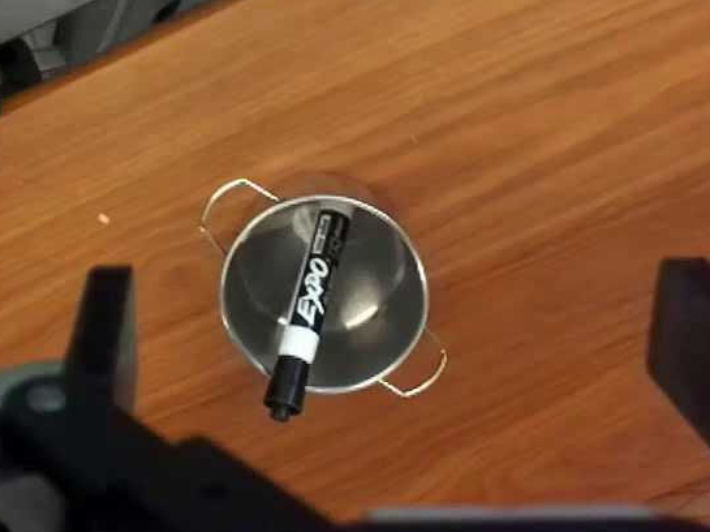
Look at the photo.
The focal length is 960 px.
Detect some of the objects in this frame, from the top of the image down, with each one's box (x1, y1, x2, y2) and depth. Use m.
silver metal pot: [199, 179, 448, 398]; 0.495 m
black Expo marker: [264, 209, 350, 422]; 0.458 m

